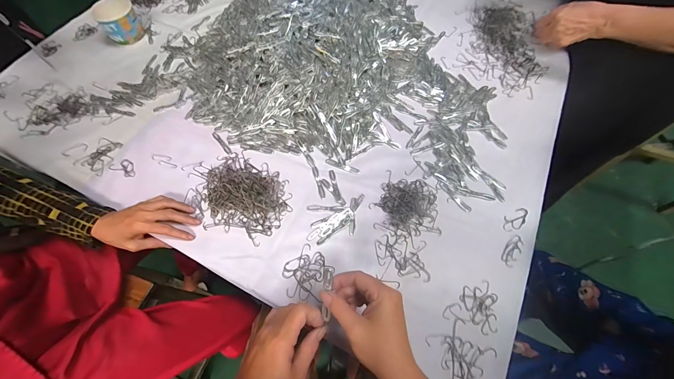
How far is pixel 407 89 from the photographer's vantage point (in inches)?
25.15

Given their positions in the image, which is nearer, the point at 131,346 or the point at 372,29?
the point at 131,346

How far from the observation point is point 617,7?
0.508 metres

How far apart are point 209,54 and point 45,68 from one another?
39.4 centimetres

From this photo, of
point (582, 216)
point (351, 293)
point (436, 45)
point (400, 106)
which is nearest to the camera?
point (351, 293)

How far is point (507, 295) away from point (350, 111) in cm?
42.8

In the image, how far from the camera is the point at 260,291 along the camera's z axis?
17.70 inches

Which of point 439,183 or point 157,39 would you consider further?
point 157,39

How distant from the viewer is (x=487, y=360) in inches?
15.56

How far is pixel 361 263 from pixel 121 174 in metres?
0.488

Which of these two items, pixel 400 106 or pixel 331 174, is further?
pixel 400 106

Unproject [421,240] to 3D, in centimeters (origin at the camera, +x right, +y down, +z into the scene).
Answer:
(14.3, 8.6, 48.3)

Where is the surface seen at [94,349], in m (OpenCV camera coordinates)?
(-0.406, 0.267, 0.477)

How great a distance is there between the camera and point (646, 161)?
4.098ft

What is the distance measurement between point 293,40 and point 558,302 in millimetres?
846

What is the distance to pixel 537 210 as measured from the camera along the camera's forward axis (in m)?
0.497

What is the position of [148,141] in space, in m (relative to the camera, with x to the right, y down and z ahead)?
(-0.389, -0.099, 0.587)

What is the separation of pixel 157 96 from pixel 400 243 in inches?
24.18

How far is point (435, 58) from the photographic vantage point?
0.679 m

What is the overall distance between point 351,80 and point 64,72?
693 millimetres

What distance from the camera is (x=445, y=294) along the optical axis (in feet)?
1.445

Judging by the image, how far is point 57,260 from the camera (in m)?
0.536

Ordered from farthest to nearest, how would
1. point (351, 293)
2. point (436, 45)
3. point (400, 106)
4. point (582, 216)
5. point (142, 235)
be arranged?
point (582, 216), point (436, 45), point (400, 106), point (142, 235), point (351, 293)
